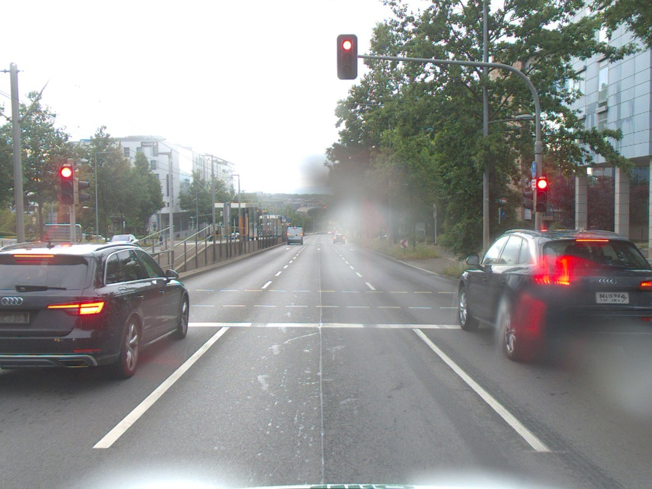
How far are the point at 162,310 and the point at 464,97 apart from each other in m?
20.7

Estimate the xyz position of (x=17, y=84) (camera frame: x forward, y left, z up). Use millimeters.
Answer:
(23772, 11148, 5521)

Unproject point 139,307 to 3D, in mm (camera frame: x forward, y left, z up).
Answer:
(7210, 2038, -660)

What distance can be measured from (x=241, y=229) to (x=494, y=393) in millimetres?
41842

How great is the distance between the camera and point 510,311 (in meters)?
8.73

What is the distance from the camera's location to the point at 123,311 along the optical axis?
6.44 m

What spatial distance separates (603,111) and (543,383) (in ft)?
137

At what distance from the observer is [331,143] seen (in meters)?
53.2

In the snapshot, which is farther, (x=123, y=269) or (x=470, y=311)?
(x=470, y=311)

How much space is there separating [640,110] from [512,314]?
117 feet

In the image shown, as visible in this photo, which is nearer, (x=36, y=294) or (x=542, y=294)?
(x=36, y=294)

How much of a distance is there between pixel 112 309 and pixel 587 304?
5173mm

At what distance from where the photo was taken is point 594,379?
7356 mm

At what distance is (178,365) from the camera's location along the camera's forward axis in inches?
310

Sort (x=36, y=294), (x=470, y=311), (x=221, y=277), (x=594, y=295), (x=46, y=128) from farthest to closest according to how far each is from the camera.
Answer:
(x=46, y=128)
(x=221, y=277)
(x=470, y=311)
(x=594, y=295)
(x=36, y=294)

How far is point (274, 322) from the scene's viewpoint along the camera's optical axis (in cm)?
1198

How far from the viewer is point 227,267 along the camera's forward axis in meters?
31.3

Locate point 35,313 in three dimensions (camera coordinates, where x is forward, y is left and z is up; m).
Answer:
(6.28, 2.77, -0.63)

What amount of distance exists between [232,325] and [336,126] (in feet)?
147

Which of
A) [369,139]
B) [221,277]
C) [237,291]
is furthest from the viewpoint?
[369,139]

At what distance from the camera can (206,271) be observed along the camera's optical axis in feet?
89.0

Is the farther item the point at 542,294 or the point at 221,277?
the point at 221,277

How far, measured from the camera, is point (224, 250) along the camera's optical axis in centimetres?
3660
